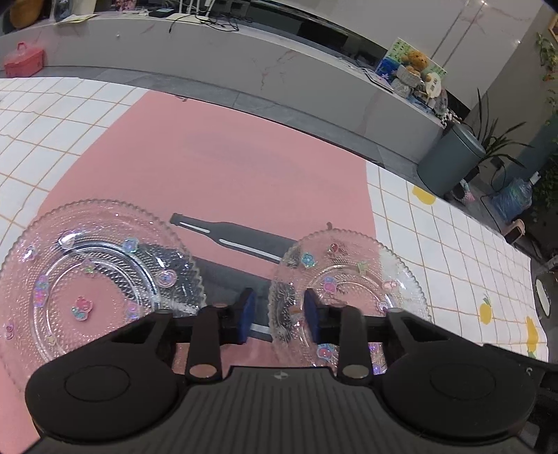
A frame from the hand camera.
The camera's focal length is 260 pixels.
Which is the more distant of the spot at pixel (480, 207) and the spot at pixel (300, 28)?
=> the spot at pixel (480, 207)
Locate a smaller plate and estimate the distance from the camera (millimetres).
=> (352, 290), 198 millimetres
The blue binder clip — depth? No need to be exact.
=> I can't find the blue binder clip in this picture.
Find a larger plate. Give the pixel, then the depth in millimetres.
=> (93, 275), 134 millimetres
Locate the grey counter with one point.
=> (243, 63)
